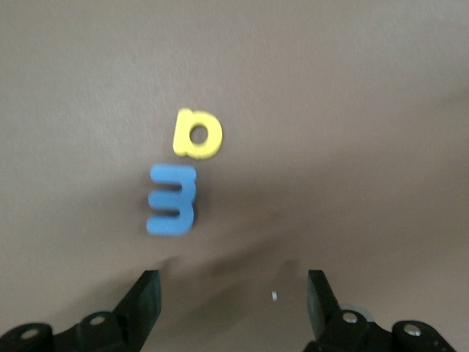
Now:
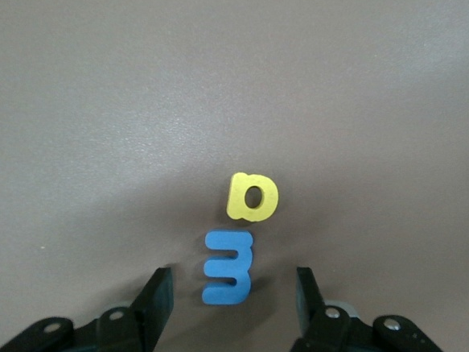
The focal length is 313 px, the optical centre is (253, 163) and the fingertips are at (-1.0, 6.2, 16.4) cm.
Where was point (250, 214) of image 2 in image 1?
[194, 151]
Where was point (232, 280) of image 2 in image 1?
[176, 212]
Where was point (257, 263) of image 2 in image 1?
[200, 198]
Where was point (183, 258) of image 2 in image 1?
[128, 191]
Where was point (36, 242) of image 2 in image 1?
out of view
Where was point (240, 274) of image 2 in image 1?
[183, 207]
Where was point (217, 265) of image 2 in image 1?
[161, 197]
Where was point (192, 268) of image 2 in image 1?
[138, 202]
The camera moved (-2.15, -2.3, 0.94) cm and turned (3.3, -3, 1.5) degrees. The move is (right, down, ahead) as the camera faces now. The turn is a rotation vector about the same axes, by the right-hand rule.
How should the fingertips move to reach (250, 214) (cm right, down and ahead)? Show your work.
In image 1: (194, 151)
Lens distortion: small
With the camera's turn undone = (194, 151) rotated by (-3.3, 3, -1.5) degrees = (211, 170)
Shift in y = 170 - 214 = -44 px
Pixels from centre = 170 - 163 = 7 px
Depth = (focal length × move down - pixels from centre × move ahead) / shift = (313 × (-2.3) - 7 × 0.94) / (-44) = (-719.9 - 6.58) / (-44) = -726.48 / (-44) = 16.5 cm
Right of the camera = (x - centre x) × depth / focal length = (250 - 253) × 16.5 / 313 = -0.2 cm
Down from the camera = (y - centre y) × depth / focal length = (214 - 163) × 16.5 / 313 = 2.7 cm
From the fingertips = (right, down, depth) - fingertips = (-0.2, 2.7, 16.5) - (-1.0, 6.2, 16.4) = (0.8, -3.5, 0.1) cm
Is that point where the fingertips would close? no
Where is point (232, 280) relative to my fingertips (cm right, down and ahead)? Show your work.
In image 1: (176, 212)
Lens distortion: small
With the camera's turn undone = (176, 212) rotated by (-3.3, 3, -1.5) degrees = (194, 232)
Shift in y = 232 - 280 = -48 px
Pixels from centre = 232 - 163 = 69 px
Depth = (focal length × move down - pixels from centre × move ahead) / shift = (313 × (-2.3) - 69 × 0.94) / (-48) = (-719.9 - 64.86) / (-48) = -784.76 / (-48) = 16.3 cm
Right of the camera = (x - centre x) × depth / focal length = (232 - 253) × 16.3 / 313 = -1.1 cm
Down from the camera = (y - centre y) × depth / focal length = (280 - 163) × 16.3 / 313 = 6.1 cm
From the fingertips = (right, down, depth) - fingertips = (-1.1, 6.1, 16.3) - (-1.0, 6.2, 16.4) = (-0.1, -0.1, -0.1) cm
Is that point where the fingertips would close? yes
